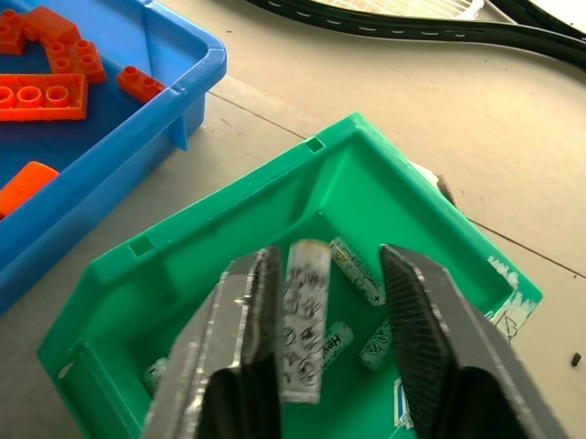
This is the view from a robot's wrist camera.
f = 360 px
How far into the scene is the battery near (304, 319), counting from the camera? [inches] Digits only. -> 6.5
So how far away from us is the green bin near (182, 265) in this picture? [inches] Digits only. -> 6.1
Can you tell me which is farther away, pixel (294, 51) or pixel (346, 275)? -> pixel (294, 51)
